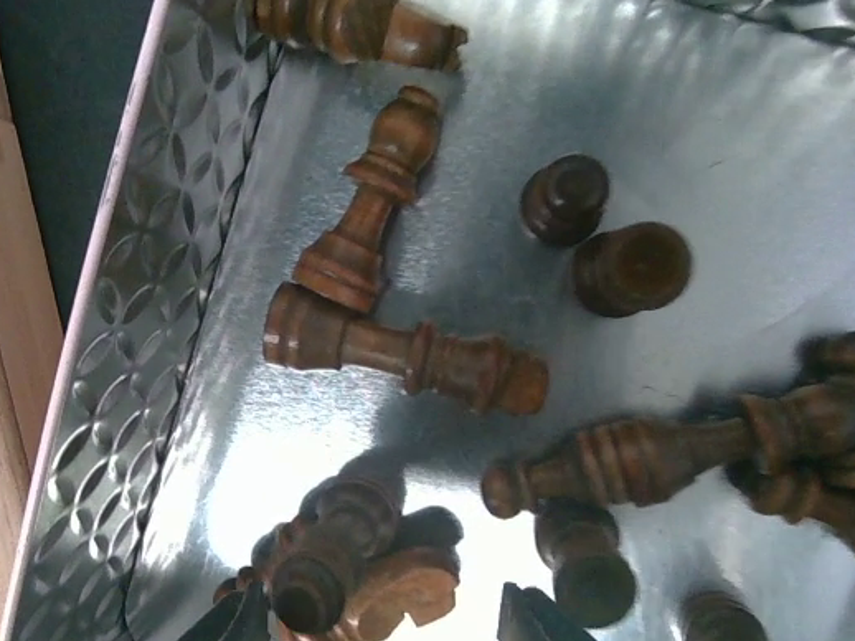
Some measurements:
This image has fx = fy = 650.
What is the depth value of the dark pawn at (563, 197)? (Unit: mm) 113 mm
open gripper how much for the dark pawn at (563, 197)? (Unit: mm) 15 mm
